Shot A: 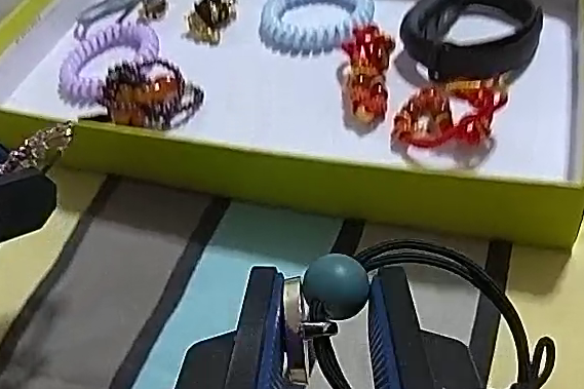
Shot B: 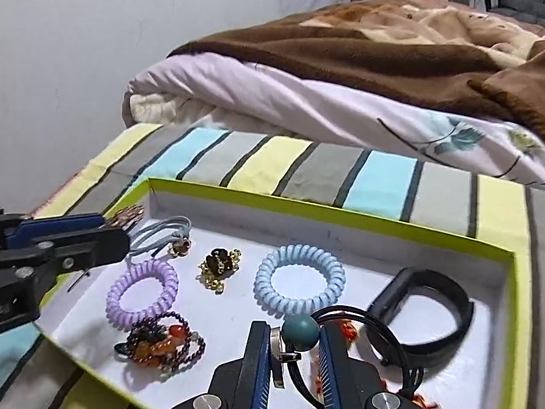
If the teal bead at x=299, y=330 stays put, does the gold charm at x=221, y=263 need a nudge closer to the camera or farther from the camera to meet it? Closer.
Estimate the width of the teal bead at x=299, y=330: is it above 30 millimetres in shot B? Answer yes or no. No.
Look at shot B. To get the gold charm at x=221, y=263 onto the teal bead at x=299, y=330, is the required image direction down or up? Down.
